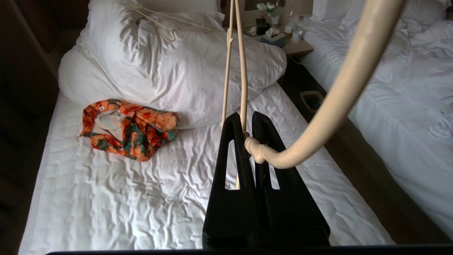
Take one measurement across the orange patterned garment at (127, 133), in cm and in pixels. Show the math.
Real span ≈ 22.3 cm
Edges: (122, 155), (134, 104)
Span in the image = √((134 - 122)² + (155 - 104)²) = 52 px
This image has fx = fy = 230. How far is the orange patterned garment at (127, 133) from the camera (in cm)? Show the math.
Depth = focal length · real span / span in the image = 230 · 22.3 / 52 = 98.6 cm
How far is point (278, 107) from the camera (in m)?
1.16
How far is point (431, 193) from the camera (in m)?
1.05
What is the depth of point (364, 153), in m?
1.71
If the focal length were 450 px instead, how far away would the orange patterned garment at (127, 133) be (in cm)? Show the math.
Depth = focal length · real span / span in the image = 450 · 22.3 / 52 = 193.0 cm
